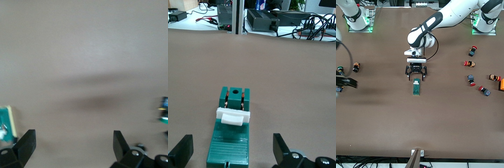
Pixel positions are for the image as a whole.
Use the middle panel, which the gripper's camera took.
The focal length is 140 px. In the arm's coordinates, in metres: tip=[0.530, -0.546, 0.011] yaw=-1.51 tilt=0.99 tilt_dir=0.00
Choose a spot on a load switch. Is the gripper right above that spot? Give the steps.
Load switch: pixel (231, 140)
Where the gripper would land: (233, 136)
Offset right in the picture ~ -0.003 m
Offset up in the picture ~ -0.012 m
Picture right, in the arm's axes = (cos(yaw), sin(yaw)) = (cos(-1.51), sin(-1.51)) = (0.061, -0.998)
Picture up, in the arm's axes = (-sin(yaw), cos(yaw)) = (0.998, 0.061)
Move = offset right * picture right + offset up * picture up = -0.003 * (0.061, -0.998) + (-0.012) * (0.998, 0.061) = (-0.012, 0.002) m
Goal = tip + move = (0.530, -0.546) + (-0.012, 0.002) = (0.518, -0.544) m
Distance to move = sqrt((-0.012)**2 + 0.002**2) = 0.012 m
Lined up (within 0.02 m)? 0.012 < 0.02, so yes
